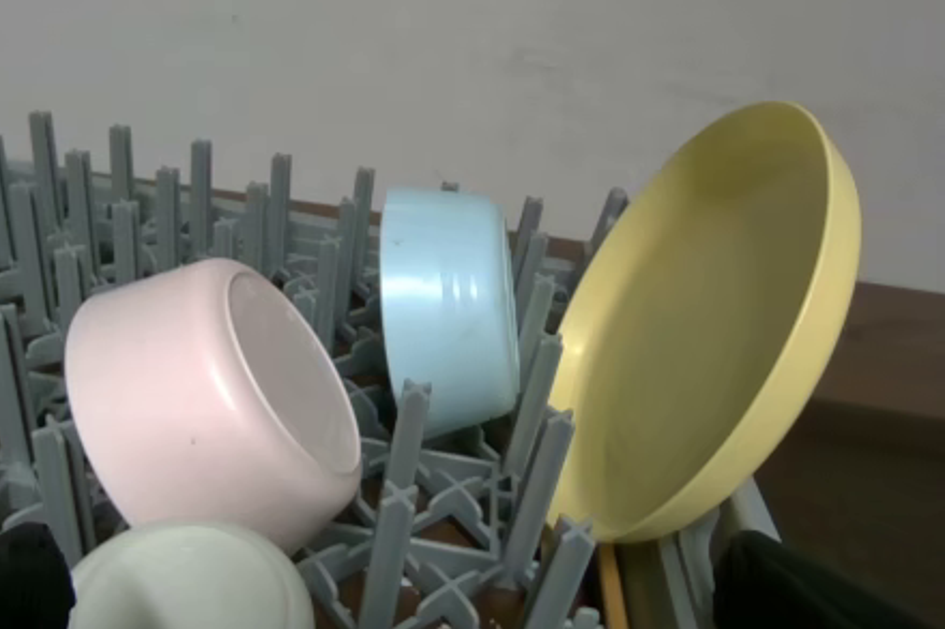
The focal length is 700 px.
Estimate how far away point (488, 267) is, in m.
0.27
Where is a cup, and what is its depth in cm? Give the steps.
Position in the image: (445, 254)
Edge pixels: (437, 192), (458, 427)
Size in the image = √((458 - 437)² + (427 - 192)²) = 236 px
True size ≈ 9.9 cm
Depth = focal length × true size / size in the image = 700 × 9.9 / 236 = 29.4 cm
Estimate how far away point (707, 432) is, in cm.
25.0
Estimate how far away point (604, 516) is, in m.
0.29
